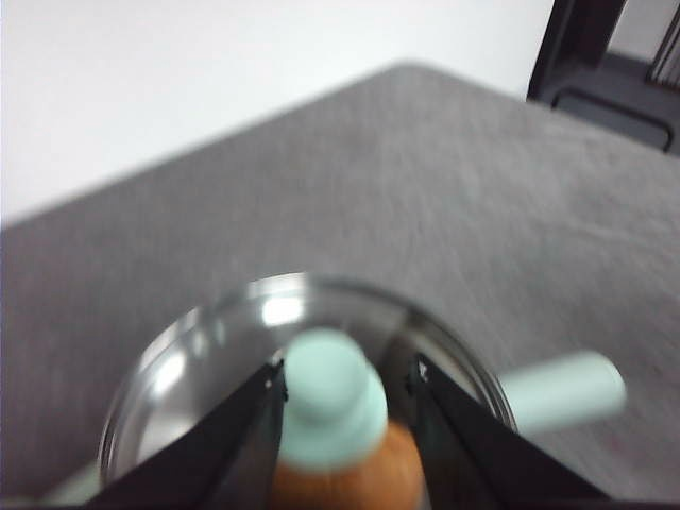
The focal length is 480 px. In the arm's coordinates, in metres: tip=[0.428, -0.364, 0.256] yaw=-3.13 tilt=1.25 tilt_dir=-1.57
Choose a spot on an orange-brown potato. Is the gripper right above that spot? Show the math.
Orange-brown potato: at (346, 477)
Going straight down, the gripper lands at: (346, 506)
Offset right in the image ≈ 0.000 m
Offset up in the image ≈ 0.009 m
Image right, in the arm's axes = (cos(yaw), sin(yaw)) = (cos(-3.13), sin(-3.13)) = (-1.000, -0.012)
Image up, in the arm's axes = (-sin(yaw), cos(yaw)) = (0.012, -1.000)
Move = offset right × image right + offset up × image up = 0.000 × (-1.000, -0.012) + 0.009 × (0.012, -1.000) = (0.000, -0.009) m
Goal = tip + move = (0.428, -0.364) + (0.000, -0.009) = (0.428, -0.373) m
Distance to move = √(0.000² + (-0.009)²) = 0.009 m
Lined up (within 0.02 m)? 0.009 < 0.02, so yes
